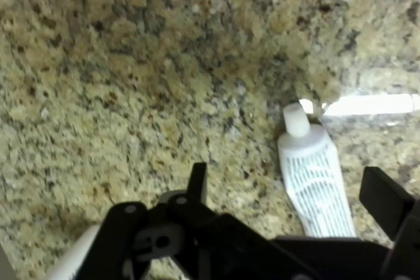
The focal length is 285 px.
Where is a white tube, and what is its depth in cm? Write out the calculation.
Pixel: (316, 183)
Opposite edges: (282, 179), (340, 166)
Size in pixels = √((340 - 282)² + (179 - 166)²) = 59 px
True size ≈ 4.7 cm
Depth = focal length · true size / size in pixels = 285 · 4.7 / 59 = 22.7 cm
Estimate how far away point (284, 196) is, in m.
0.26
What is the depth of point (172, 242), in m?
0.12
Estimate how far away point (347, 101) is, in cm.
21.6
